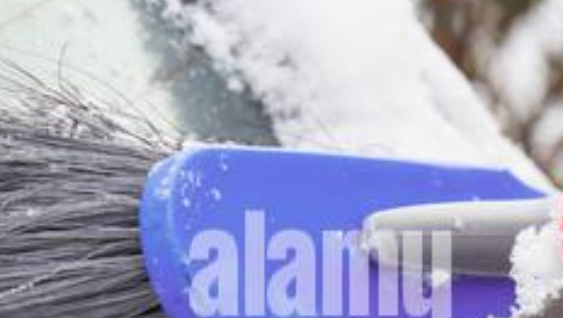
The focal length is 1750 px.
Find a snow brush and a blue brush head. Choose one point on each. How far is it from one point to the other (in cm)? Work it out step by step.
Snow brush: at (134, 256), depth: about 52.3 cm
Blue brush head: at (302, 248), depth: about 54.3 cm
Difference in the image plane: about 5.0 cm
Depth difference = 54.3 - 52.3 = 2.0 cm
Straight-line distance = sqrt(difference in the image plane^2 + depth difference^2) = sqrt(5.0^2 + 2.0^2) = 5.4 cm
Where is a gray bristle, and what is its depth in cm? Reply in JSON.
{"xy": [44, 263], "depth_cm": 52.0}
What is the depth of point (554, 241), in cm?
50.3
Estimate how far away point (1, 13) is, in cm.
53.9
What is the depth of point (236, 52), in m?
0.60
